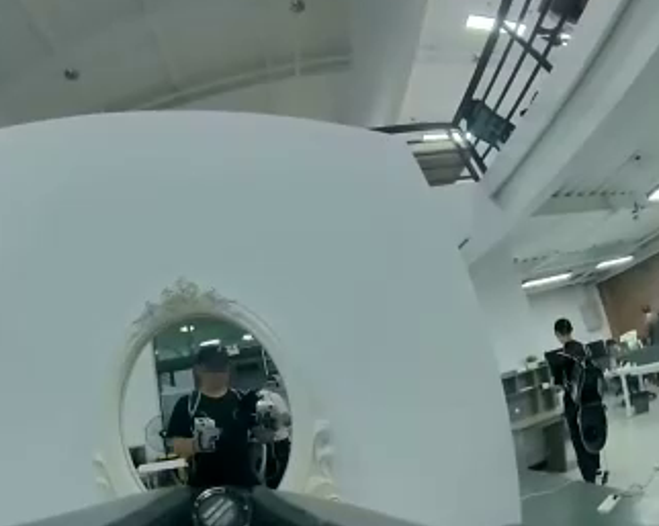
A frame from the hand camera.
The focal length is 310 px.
In this photo, of the surface at (228, 84) and the surface at (334, 148), the more distant one is the surface at (228, 84).
The segment joining the surface at (39, 205) and the surface at (5, 520) has a length of 120.8 centimeters.
The real-world distance between the surface at (303, 459) and the surface at (334, 148) is approximately 97.8 centimeters.
The distance from the camera to the surface at (181, 76) exceeds that to the surface at (303, 459) by 350.3 centimeters.
Taking the surface at (5, 520) as the reference, the surface at (39, 205) is farther away by 51.9 centimeters.
In this image, the depth of the surface at (125, 271) is roughly 78.9 centimeters.
Taking depth into account, the surface at (125, 271) and the surface at (228, 84) are 473.8 centimeters apart.
